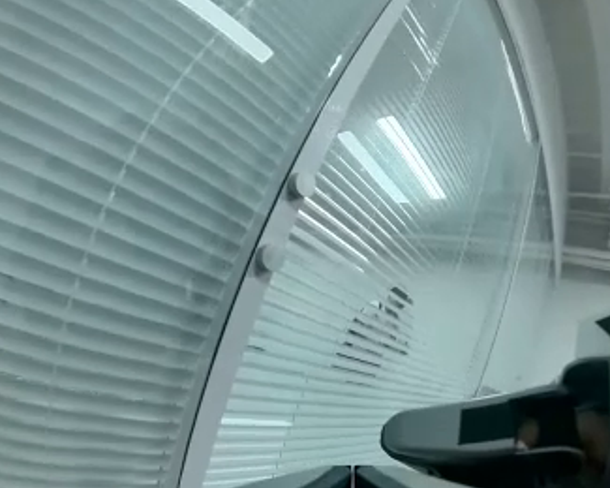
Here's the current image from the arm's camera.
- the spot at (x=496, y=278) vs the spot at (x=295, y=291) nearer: the spot at (x=295, y=291)
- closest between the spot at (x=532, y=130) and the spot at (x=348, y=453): the spot at (x=348, y=453)
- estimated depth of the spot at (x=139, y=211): 0.293 m
